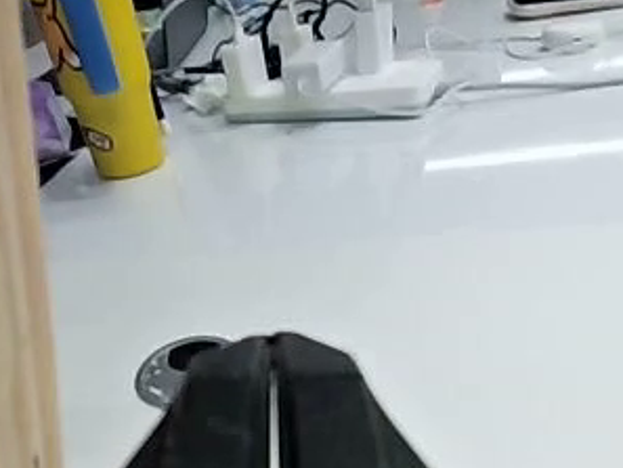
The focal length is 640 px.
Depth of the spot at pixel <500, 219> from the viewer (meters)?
0.439
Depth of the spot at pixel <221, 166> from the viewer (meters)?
0.615
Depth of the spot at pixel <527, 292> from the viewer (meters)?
0.358
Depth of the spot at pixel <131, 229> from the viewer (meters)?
0.515
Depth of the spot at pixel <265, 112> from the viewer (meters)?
0.705
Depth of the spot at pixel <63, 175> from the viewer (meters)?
0.663
